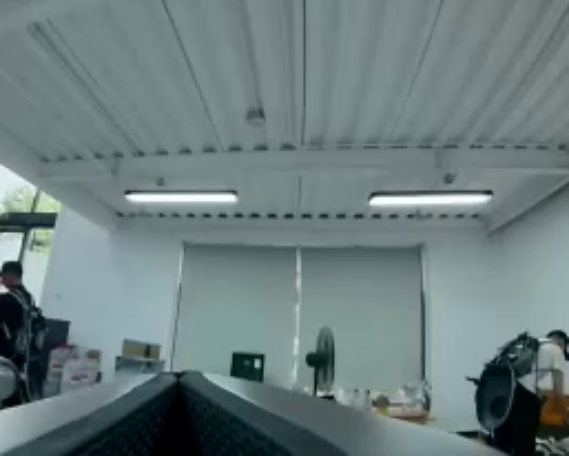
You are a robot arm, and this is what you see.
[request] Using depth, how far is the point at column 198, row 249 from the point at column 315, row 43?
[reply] Roughly 3.59 m in a straight line.
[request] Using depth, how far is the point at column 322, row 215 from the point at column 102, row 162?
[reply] Roughly 2.92 m in a straight line.
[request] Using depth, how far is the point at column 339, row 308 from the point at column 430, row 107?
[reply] Roughly 2.96 m in a straight line.
